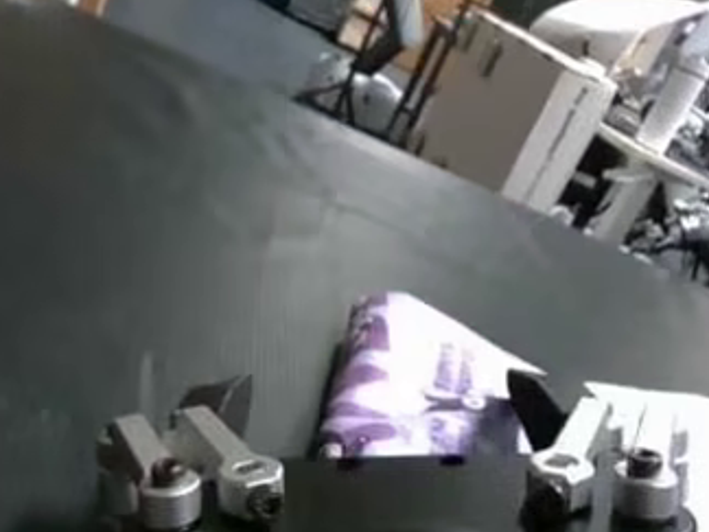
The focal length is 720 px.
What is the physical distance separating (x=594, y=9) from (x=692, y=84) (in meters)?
1.49

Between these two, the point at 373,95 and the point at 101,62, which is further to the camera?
the point at 373,95

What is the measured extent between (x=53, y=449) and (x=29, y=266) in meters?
0.08

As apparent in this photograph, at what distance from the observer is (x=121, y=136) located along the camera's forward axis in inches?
14.40

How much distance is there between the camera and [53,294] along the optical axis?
23.7cm

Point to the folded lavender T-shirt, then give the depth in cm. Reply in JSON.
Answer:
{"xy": [425, 401], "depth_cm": 23.4}

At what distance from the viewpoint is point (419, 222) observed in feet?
1.48

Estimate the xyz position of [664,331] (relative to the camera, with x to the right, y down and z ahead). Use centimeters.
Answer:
(20.7, 4.3, 48.2)

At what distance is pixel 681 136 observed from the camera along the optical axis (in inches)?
100.69

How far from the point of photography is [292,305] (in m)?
0.30

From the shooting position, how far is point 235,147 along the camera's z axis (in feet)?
1.40

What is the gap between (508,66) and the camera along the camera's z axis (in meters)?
1.48

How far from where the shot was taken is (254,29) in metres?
4.90

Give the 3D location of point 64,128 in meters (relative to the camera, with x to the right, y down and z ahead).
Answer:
(-0.142, -0.068, 0.348)

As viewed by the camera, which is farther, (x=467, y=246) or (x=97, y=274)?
(x=467, y=246)

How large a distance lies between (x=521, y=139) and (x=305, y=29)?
4826 mm

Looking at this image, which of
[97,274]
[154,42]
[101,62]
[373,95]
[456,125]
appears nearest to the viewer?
[97,274]

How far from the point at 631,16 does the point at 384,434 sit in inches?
101.32
